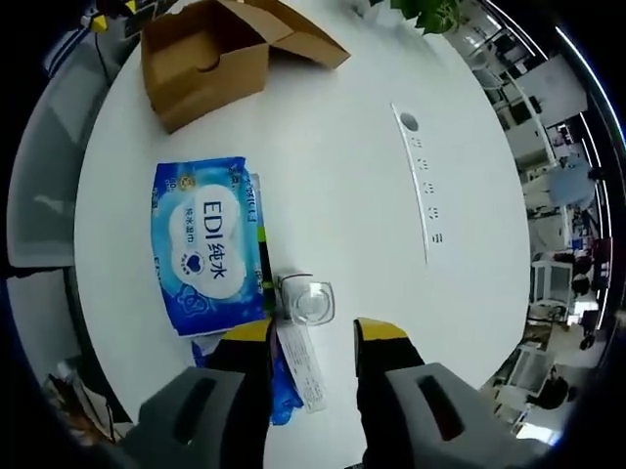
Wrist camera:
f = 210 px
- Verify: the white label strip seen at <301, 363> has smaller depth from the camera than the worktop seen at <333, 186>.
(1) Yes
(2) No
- 1
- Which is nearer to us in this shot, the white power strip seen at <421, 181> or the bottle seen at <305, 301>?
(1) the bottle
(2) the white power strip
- 1
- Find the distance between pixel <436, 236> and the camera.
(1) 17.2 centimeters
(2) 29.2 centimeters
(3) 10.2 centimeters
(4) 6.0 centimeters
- 2
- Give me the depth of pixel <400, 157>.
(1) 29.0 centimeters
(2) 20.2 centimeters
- 1
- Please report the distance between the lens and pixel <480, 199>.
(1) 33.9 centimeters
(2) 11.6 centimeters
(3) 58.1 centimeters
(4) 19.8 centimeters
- 1
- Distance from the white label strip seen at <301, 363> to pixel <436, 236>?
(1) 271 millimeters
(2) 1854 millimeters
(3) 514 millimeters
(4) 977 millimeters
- 1
